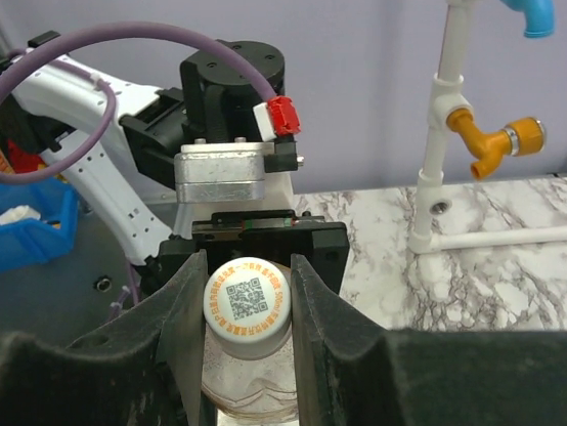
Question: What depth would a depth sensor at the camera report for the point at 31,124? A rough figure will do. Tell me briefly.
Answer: Around 0.44 m.

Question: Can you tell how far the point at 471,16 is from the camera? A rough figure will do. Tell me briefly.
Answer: It's about 0.42 m away.

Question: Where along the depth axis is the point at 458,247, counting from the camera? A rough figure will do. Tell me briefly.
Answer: It's about 0.69 m away.

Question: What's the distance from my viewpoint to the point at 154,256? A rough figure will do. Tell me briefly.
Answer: Somewhere near 0.56 m.

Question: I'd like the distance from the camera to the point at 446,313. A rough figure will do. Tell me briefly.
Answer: The camera is 0.62 m from the point at 446,313.

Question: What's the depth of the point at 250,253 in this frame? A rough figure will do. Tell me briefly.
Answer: About 0.23 m.

